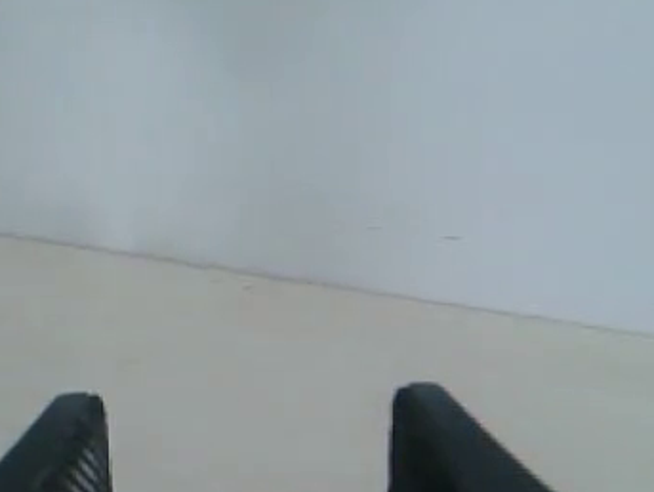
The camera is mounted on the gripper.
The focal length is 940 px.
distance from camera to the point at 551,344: 0.503 meters.
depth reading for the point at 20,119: 0.512 meters.
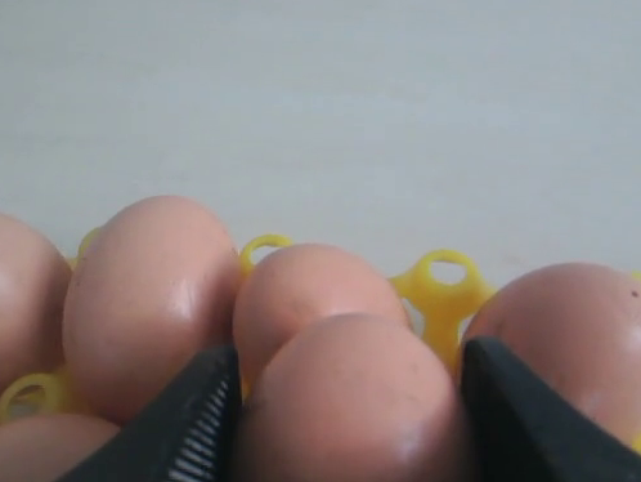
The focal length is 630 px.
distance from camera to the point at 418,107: 0.259 meters.
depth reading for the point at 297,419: 0.093 meters.
